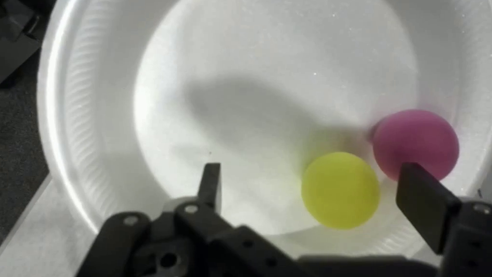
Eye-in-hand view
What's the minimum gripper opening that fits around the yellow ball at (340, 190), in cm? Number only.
4.0
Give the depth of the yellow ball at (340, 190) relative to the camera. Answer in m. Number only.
0.181
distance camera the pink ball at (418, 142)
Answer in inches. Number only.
7.0
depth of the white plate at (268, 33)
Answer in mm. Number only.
177
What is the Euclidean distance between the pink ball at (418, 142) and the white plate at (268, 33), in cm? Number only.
9.2
